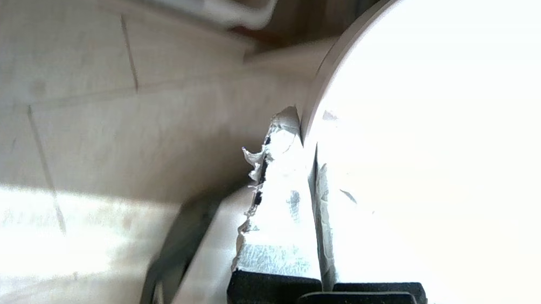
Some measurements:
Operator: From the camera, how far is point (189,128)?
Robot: 28.5 inches
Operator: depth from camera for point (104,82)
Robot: 25.5 inches
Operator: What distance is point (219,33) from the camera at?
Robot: 24.3 inches
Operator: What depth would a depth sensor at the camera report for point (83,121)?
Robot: 25.5 inches
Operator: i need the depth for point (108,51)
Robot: 25.3 inches
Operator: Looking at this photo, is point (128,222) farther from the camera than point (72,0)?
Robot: yes
